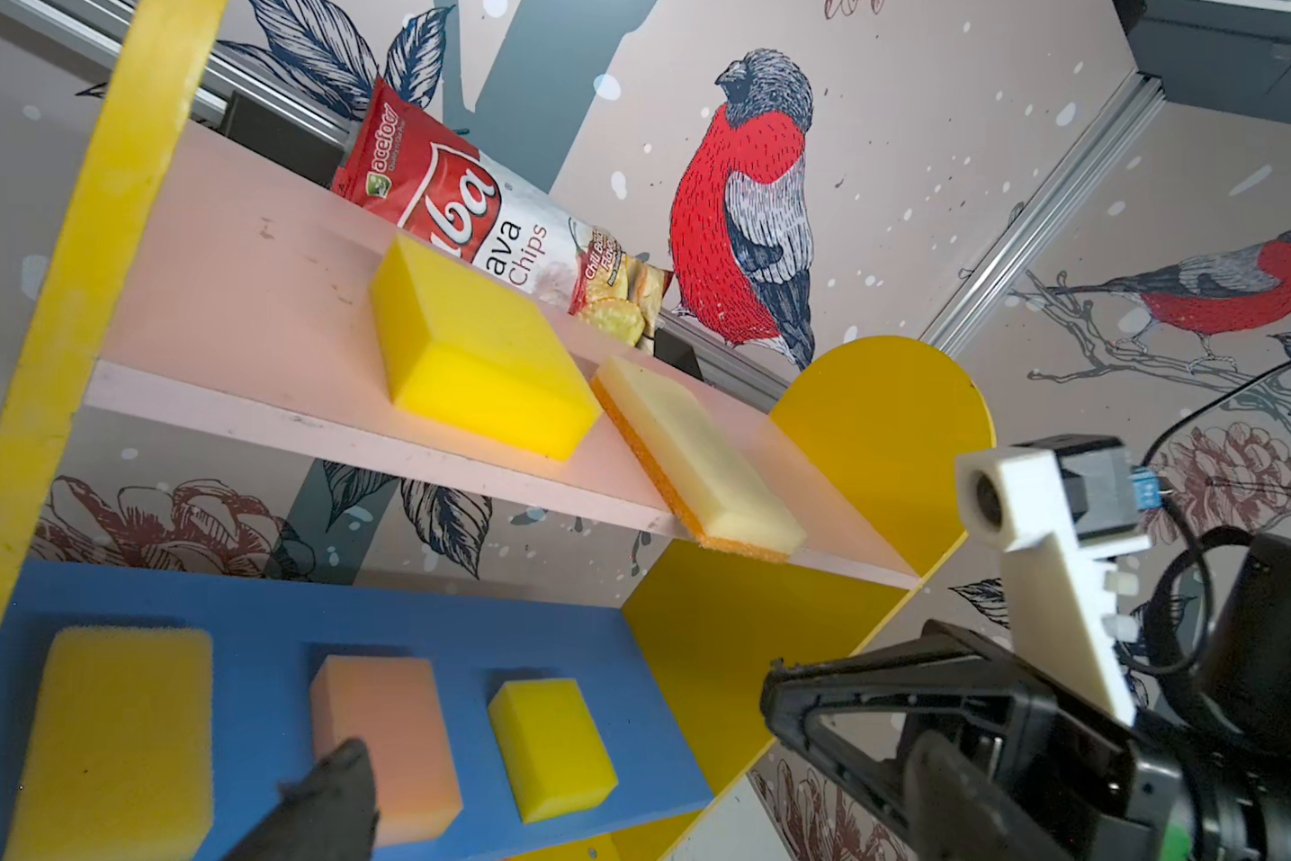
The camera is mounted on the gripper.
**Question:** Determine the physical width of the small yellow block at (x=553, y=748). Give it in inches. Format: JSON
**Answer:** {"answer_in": 2.9}

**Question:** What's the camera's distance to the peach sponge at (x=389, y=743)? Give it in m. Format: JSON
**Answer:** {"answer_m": 0.366}

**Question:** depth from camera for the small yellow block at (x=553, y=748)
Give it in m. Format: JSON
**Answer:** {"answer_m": 0.436}

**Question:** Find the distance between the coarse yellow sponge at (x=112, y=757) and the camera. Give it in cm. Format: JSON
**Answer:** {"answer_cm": 28.3}

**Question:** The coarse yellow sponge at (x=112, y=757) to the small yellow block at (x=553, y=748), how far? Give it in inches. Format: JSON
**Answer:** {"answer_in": 9.9}

